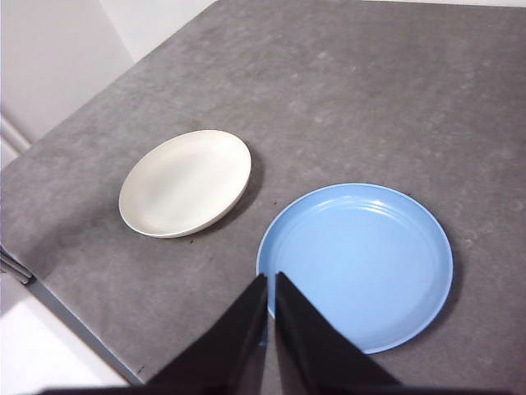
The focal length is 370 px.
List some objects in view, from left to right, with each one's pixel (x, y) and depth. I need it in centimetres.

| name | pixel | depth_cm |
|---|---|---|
| white plate | [190, 181] | 55.8 |
| blue plate | [377, 265] | 39.6 |

